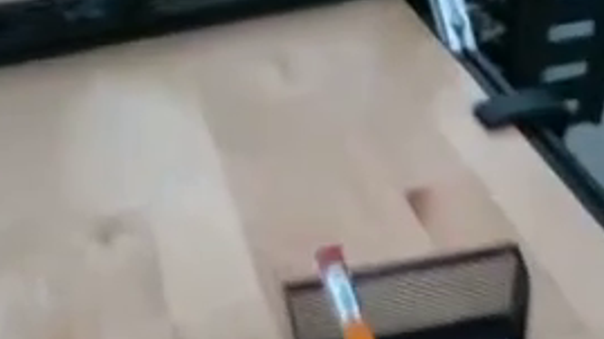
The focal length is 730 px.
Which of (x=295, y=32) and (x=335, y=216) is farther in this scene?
(x=295, y=32)

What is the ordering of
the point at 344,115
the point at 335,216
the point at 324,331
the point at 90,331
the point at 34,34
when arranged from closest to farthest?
the point at 324,331
the point at 90,331
the point at 335,216
the point at 344,115
the point at 34,34

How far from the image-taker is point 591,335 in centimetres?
32.4

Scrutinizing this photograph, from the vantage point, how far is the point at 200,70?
1.818 ft

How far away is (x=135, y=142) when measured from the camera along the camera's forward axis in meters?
0.487

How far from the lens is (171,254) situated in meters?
0.399

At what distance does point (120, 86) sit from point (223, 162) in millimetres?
129

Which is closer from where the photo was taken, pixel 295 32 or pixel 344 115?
pixel 344 115

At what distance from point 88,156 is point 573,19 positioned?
0.451 metres

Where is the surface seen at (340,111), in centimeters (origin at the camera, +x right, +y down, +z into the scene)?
(2.7, -3.8, 49.5)

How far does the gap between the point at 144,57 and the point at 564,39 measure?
0.381m

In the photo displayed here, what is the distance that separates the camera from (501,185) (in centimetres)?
41.9

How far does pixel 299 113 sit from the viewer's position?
0.497 m

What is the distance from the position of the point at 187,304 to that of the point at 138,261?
0.147 feet

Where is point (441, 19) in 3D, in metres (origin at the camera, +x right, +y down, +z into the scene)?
(0.106, -0.112, 0.556)

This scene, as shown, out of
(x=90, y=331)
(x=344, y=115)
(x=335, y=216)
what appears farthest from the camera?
(x=344, y=115)

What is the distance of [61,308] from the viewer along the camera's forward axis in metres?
0.376

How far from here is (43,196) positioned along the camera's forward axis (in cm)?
45.0

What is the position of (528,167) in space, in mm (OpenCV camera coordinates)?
(136, -2, 428)

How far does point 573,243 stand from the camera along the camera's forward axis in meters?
0.373

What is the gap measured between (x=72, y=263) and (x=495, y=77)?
0.302 metres

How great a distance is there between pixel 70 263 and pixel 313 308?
15.9 cm

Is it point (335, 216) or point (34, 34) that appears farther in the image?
point (34, 34)
